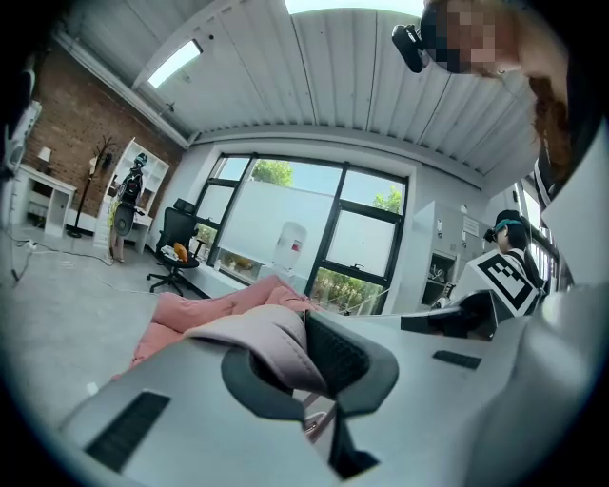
How far do you reckon point 262,244 is from point 382,123? I need it in meters.
~2.45 m

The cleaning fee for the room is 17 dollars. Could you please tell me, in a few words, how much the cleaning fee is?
17 dollars

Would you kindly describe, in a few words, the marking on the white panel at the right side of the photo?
Black and white blocky square pattern

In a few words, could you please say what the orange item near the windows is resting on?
On the black office chair

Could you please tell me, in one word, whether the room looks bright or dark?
Bright

I'd like to know which is nearer the camera: point 317,206 or the armchair at 190,320.
the armchair at 190,320

In the actual world, the armchair at 190,320 is how far from point 185,146? I need it in meters.
~3.94 m

